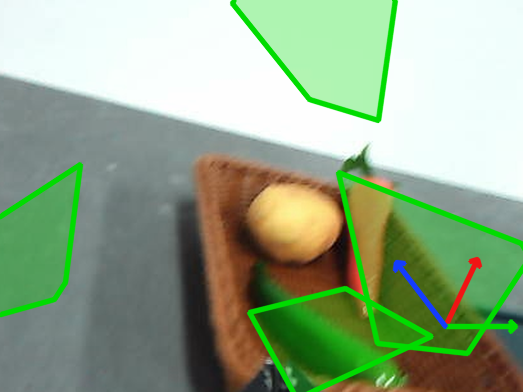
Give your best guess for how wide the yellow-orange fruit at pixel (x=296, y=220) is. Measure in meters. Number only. 0.073
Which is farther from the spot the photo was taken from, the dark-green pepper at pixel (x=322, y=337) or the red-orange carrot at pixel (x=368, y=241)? red-orange carrot
